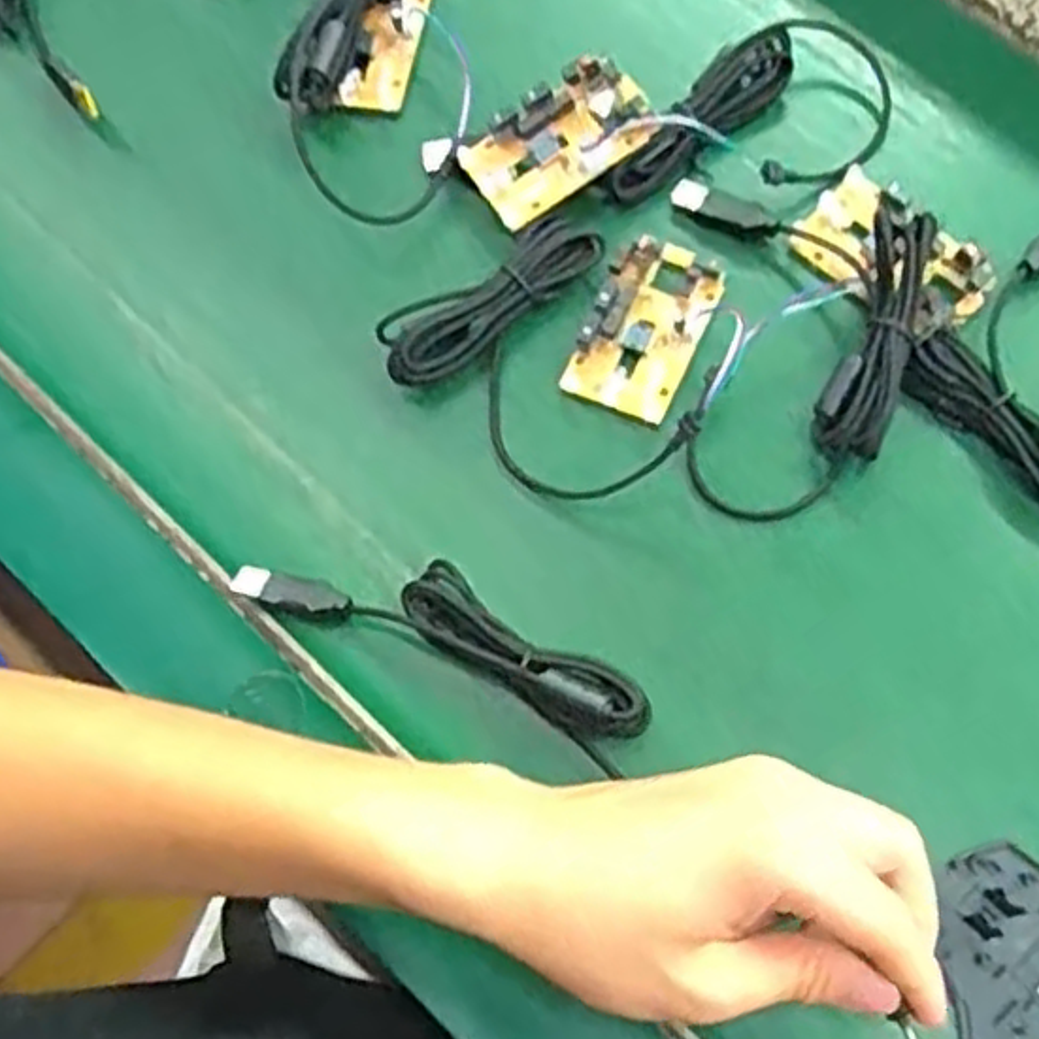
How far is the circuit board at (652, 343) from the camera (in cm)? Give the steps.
Edges: (682, 246), (607, 411)
Physical span ≈ 7.4 cm
Span in the image = √((682 − 607)² + (411 − 246)²) = 181 px
Focal length ≈ 1120 px
Distance from the camera = focal length × physical span / span in the image = 1120 × 7.4 / 181 = 45.8 cm
